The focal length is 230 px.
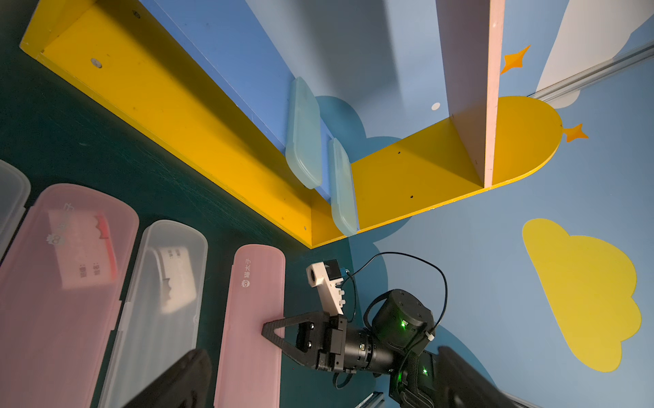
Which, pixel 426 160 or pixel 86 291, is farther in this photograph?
pixel 426 160

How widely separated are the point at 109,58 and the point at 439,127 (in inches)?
22.89

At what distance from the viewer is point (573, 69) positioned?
64.6 centimetres

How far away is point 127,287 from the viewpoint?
23.4cm

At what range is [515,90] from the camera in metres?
0.68

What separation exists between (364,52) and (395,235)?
1.815 feet

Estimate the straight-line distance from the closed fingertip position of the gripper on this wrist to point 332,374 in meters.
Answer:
0.52

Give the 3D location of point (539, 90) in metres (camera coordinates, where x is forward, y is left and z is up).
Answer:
(0.697, -0.658, 0.376)

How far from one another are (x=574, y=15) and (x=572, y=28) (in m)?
0.04

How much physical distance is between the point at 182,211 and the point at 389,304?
0.32m

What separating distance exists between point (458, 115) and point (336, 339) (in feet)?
1.45

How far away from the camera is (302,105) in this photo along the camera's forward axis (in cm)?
37.3

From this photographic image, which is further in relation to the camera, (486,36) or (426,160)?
(426,160)

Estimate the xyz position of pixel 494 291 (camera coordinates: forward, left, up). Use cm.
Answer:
(66.2, -49.8, -18.8)

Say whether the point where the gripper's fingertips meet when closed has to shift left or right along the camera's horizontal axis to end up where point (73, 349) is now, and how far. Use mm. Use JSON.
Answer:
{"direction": "left", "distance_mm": 207}

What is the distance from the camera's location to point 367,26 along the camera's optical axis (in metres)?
0.48

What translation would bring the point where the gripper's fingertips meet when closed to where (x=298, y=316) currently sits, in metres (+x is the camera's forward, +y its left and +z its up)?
(0.218, 0.033, -0.070)

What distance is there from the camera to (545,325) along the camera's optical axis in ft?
1.94

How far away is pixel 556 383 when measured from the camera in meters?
0.56

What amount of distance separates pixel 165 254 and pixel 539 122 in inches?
25.11

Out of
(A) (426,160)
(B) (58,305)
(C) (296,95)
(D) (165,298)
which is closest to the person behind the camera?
(B) (58,305)

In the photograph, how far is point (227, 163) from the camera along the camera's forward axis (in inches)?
16.01

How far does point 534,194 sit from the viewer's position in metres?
0.67

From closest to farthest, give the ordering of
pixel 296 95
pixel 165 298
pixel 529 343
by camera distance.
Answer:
pixel 165 298 → pixel 296 95 → pixel 529 343

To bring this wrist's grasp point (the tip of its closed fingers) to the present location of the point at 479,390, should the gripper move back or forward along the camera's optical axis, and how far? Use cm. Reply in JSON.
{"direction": "back", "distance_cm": 2.9}

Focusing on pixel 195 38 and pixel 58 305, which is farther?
pixel 195 38

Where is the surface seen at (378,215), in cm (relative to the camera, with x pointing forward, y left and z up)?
(52.0, -12.7, 1.4)
